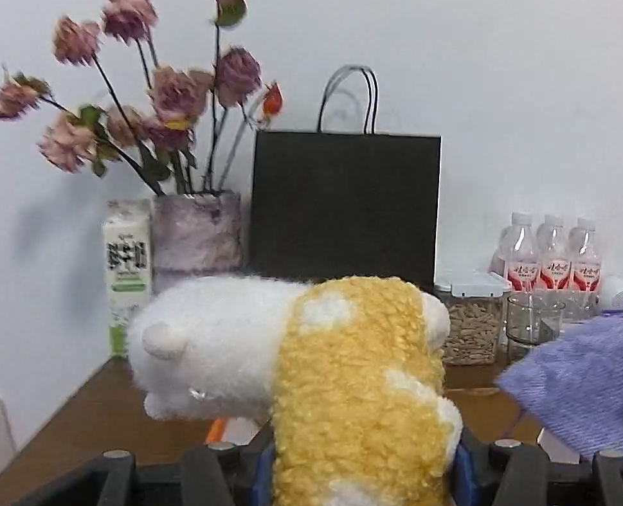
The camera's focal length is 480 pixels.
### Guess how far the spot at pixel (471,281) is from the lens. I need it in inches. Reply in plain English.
27 inches.

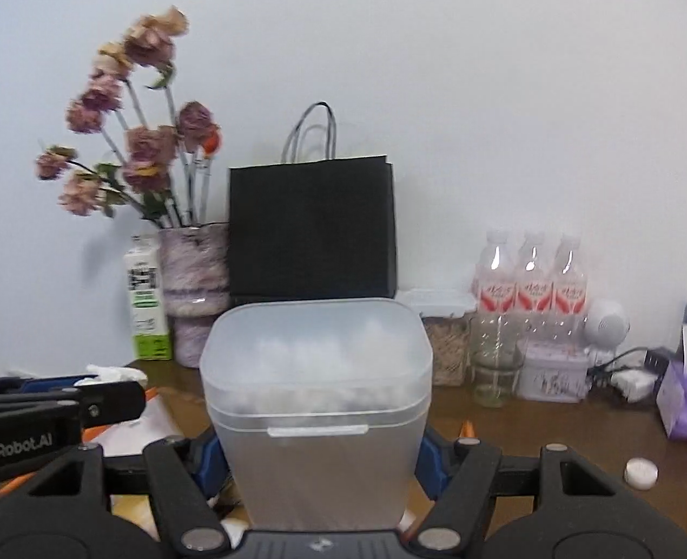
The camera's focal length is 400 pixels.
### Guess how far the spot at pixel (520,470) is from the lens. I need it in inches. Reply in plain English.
3 inches.

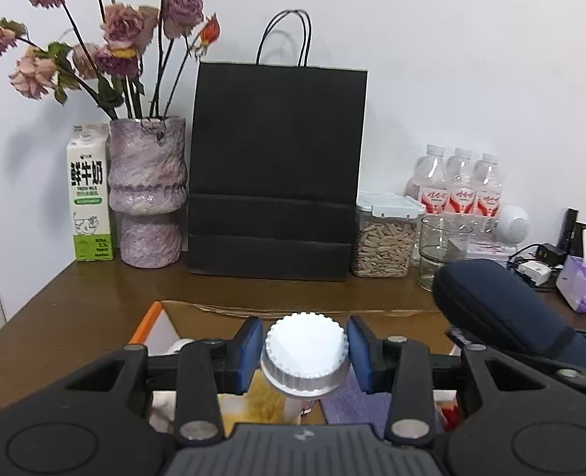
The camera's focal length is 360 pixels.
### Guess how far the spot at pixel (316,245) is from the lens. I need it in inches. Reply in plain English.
22 inches.

